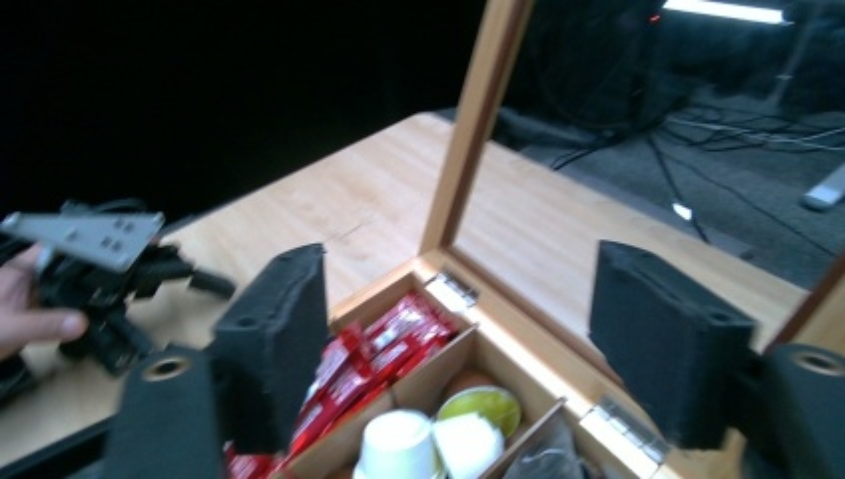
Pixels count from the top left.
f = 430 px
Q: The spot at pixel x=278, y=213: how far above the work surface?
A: 0.0cm
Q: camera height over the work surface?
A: 31.9cm
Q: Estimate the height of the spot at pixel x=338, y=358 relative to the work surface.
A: 8.1cm
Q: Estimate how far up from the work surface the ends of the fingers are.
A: 23.4cm
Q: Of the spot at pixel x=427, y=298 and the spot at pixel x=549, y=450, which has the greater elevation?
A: The spot at pixel x=549, y=450
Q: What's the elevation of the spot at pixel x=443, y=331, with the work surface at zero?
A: 6.3cm
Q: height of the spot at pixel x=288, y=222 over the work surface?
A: 0.0cm
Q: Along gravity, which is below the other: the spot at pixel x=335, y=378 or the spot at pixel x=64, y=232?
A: The spot at pixel x=335, y=378
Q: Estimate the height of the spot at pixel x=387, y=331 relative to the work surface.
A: 5.8cm
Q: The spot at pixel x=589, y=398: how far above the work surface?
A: 8.3cm
